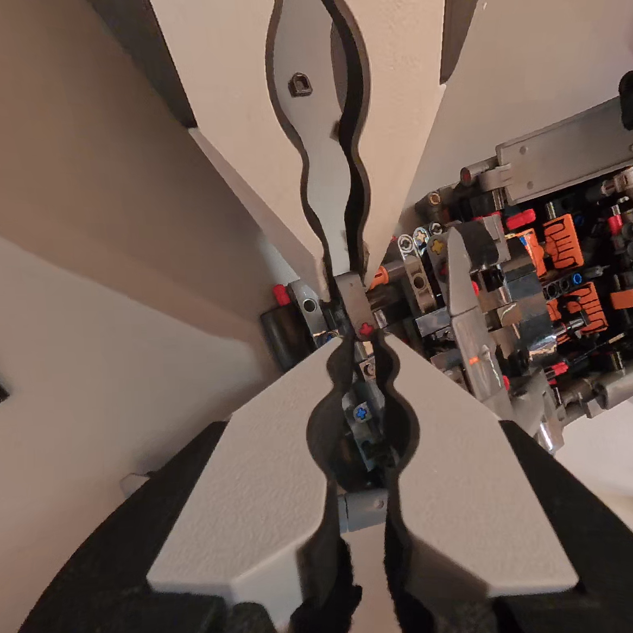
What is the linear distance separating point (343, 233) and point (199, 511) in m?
0.15

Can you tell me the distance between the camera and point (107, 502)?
159 millimetres

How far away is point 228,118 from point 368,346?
7.6 cm

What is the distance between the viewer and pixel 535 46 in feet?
0.82

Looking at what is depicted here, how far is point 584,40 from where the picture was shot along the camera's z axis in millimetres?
261

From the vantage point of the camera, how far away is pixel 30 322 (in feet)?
0.53

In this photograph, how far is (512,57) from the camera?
0.797 feet

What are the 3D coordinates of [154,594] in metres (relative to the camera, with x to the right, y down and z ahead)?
(-0.023, 0.040, 0.060)

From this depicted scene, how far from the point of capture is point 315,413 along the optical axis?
0.311ft

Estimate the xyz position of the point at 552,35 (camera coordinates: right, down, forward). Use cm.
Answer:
(13.3, -15.2, 25.3)

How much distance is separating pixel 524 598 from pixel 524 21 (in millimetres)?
287

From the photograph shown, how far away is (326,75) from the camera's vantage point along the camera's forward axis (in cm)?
20.8

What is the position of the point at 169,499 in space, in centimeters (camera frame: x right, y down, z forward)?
(-2.5, 3.2, 7.5)

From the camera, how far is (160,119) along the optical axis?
185 mm

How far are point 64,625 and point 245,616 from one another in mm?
24

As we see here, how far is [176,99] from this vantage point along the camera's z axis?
0.356 feet

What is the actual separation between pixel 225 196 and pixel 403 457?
5.28 inches
